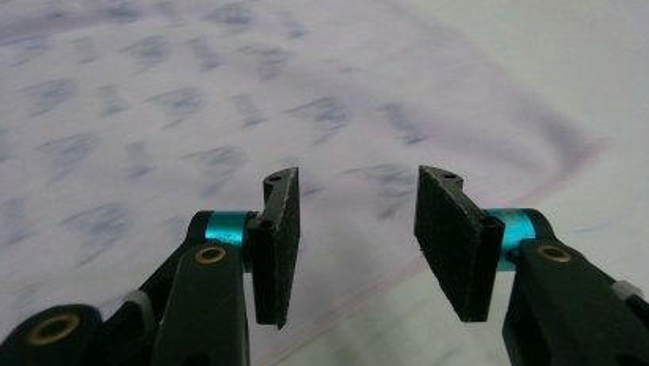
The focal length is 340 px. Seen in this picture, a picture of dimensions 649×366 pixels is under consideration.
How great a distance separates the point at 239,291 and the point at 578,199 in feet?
0.547

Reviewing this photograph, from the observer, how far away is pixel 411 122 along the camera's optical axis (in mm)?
180

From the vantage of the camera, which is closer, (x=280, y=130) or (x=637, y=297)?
(x=637, y=297)

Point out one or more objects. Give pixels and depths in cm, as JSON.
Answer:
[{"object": "cloth", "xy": [226, 95], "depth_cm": 19.3}]

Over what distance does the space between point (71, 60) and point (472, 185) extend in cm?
24.9

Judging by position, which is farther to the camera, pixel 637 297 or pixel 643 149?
pixel 643 149

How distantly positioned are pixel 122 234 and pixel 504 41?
23.9 cm

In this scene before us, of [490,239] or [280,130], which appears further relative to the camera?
[280,130]

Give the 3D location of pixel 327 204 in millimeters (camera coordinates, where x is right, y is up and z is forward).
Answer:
(1, -10, 157)

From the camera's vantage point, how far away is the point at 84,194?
163 mm

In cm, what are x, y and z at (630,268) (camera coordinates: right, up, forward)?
(12.8, -3.6, 14.3)

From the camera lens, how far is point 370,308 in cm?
13.5

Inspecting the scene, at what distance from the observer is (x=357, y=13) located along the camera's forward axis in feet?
0.749

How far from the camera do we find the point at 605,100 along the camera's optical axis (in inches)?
7.45

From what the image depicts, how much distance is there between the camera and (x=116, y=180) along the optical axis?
0.547 ft

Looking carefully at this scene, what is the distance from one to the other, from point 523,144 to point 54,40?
0.296 m

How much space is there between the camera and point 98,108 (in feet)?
0.631

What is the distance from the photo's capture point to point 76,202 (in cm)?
16.1
